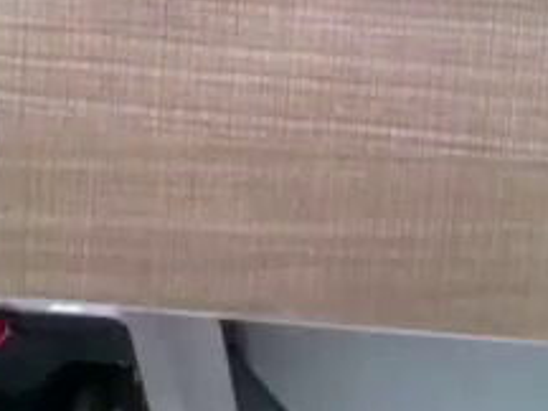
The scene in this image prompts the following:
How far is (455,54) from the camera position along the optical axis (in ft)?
0.90

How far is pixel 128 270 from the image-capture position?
0.28 m

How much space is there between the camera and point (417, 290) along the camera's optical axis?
28.4 centimetres

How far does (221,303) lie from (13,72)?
0.10 m

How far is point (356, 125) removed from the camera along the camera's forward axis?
0.907ft

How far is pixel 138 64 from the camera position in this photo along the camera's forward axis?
274 millimetres

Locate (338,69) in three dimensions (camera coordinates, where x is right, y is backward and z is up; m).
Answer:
(0.021, -0.274, 0.045)

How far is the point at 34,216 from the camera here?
0.926 ft

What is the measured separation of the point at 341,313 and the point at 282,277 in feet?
0.07

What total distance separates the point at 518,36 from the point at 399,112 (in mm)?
46

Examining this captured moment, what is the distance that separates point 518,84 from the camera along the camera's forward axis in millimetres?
274

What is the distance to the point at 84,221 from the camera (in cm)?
28.2

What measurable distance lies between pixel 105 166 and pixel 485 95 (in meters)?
0.13

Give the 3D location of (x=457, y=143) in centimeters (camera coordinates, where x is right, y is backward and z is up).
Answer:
(6.1, -27.7, 2.1)

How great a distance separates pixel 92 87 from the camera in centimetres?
27.6

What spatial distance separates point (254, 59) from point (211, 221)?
56 mm

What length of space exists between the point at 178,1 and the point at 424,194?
0.10 m

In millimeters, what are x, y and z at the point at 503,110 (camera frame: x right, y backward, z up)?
(75, -275, 32)
